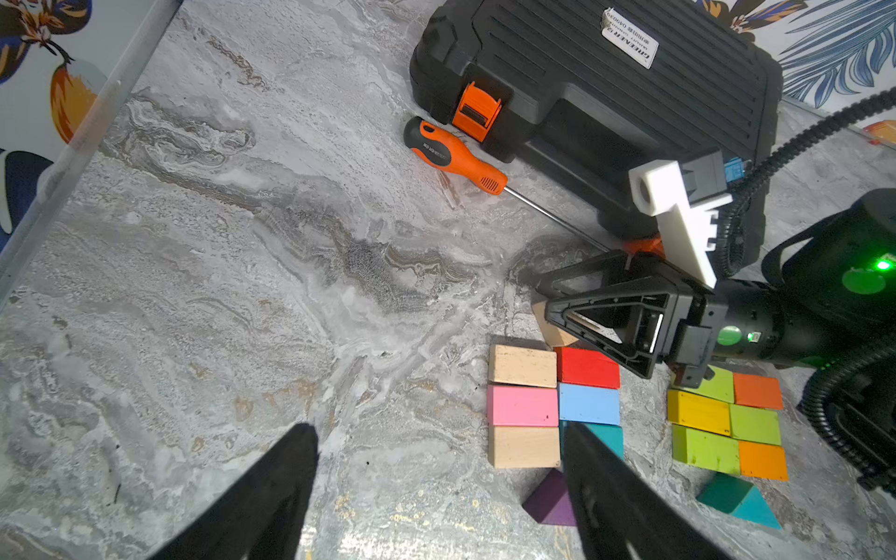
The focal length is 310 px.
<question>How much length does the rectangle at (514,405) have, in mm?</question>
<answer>~65 mm</answer>
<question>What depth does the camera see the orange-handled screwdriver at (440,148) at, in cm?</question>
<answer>~29.4 cm</answer>
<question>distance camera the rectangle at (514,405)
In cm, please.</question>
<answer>~26.7 cm</answer>
